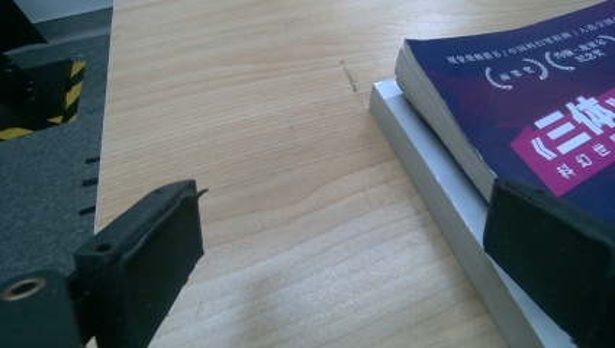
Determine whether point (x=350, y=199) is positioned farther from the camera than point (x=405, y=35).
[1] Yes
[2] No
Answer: [2]
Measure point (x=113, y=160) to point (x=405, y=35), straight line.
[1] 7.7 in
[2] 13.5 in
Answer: [1]
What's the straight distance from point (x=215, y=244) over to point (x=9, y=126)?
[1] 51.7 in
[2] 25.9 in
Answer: [1]
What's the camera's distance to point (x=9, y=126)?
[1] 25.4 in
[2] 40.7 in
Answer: [2]
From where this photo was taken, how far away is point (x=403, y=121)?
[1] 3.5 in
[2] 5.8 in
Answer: [2]
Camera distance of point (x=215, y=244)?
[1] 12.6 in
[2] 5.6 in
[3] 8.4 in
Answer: [2]
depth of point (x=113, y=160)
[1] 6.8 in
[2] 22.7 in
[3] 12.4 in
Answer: [1]
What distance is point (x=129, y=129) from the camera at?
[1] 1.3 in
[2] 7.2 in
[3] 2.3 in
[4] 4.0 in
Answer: [2]
